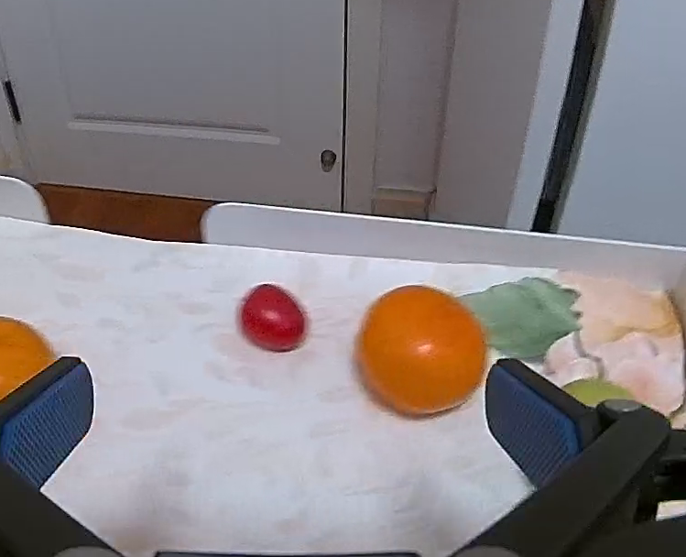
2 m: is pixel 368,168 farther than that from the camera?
nope

